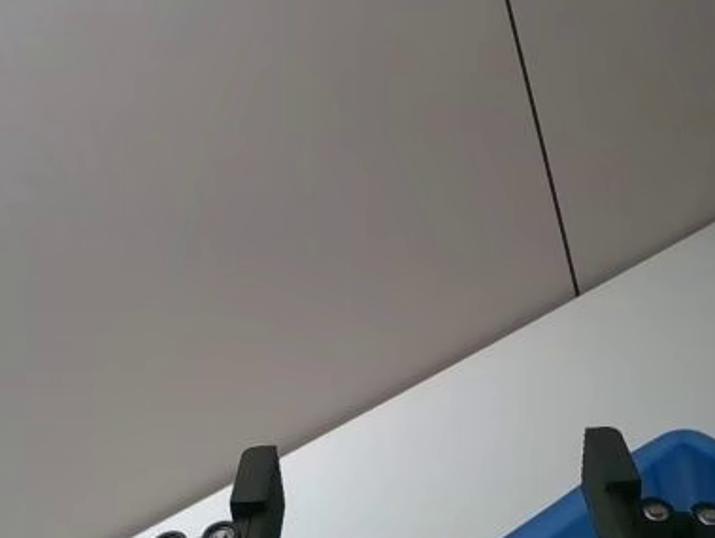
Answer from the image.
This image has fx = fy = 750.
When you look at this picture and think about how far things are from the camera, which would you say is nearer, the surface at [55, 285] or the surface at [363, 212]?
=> surface at [55, 285]
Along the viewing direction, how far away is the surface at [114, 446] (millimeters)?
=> 520
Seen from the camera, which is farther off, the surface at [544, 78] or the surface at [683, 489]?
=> surface at [544, 78]
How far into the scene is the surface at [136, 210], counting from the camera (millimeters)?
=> 492
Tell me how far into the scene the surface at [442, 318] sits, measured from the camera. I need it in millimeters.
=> 606
